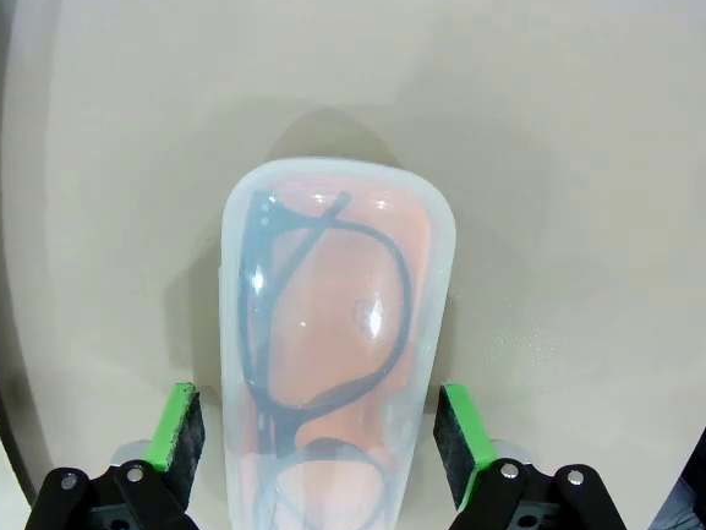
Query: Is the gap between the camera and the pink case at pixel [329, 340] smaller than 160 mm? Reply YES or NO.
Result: YES
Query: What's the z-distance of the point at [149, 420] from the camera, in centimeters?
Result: Roughly 15.3 cm
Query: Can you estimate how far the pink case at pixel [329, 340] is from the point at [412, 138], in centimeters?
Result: Roughly 6.4 cm
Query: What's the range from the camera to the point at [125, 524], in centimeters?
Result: Roughly 8.2 cm
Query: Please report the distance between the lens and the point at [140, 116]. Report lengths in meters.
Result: Roughly 0.121 m
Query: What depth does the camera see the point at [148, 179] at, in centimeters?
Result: Roughly 12.7 cm
